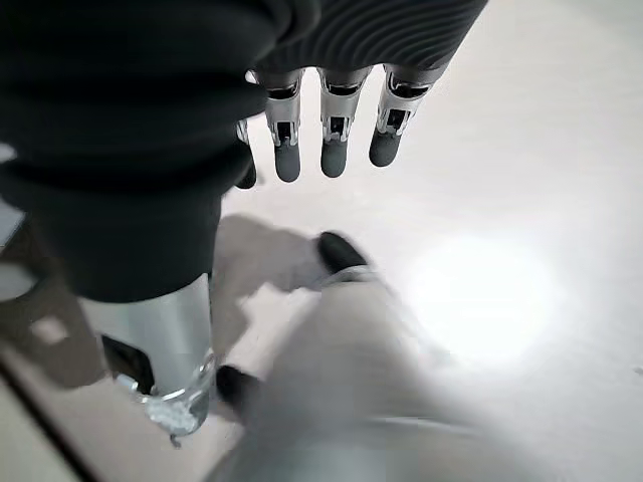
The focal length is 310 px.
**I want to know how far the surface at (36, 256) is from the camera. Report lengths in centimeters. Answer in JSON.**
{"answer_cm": 64.7}

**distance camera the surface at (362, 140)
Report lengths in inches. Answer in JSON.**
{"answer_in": 21.0}

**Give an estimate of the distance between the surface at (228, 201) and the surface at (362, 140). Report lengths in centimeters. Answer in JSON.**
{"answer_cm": 26.2}

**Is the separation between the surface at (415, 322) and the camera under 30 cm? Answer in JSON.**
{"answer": false}

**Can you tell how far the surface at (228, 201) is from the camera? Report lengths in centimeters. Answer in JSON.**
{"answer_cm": 56.7}

